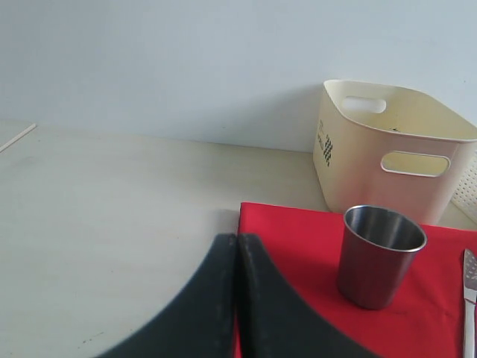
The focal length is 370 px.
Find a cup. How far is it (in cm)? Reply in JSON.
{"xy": [383, 251], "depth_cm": 32.6}
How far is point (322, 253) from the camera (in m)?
0.425
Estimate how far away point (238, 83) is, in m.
0.651
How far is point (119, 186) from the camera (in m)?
0.538
